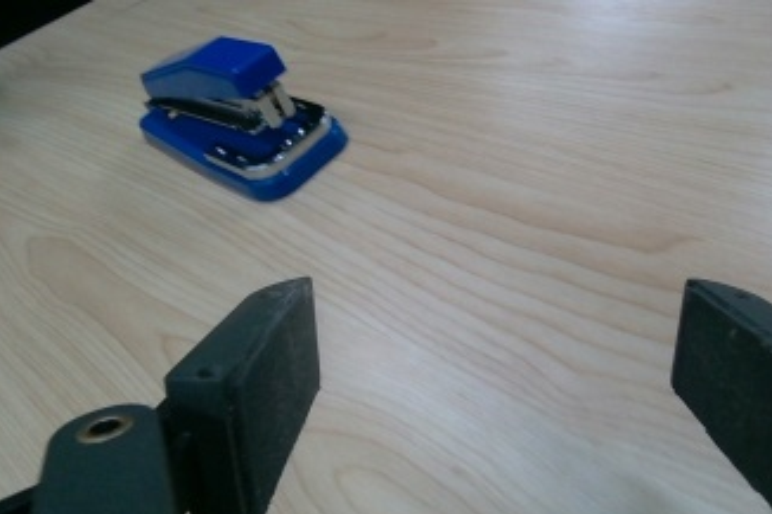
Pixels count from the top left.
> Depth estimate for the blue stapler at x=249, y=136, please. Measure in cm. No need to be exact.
Maybe 24 centimetres.
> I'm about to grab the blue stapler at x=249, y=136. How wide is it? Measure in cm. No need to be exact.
Around 9 centimetres, I'd say.
